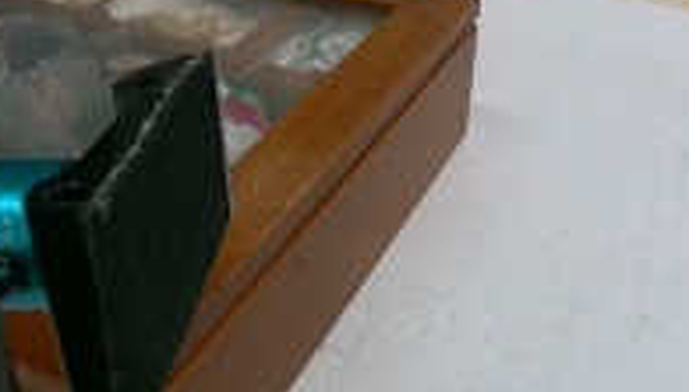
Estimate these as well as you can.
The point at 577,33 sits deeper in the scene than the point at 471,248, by 12 cm.
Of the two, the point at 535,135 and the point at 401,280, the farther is the point at 535,135.
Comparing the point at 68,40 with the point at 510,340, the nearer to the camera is the point at 510,340.
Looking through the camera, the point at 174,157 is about 9 cm away.
